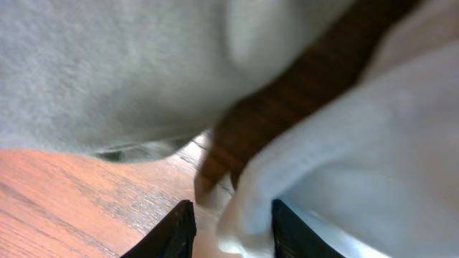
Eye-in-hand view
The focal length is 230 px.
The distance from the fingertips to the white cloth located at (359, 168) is 5 centimetres.
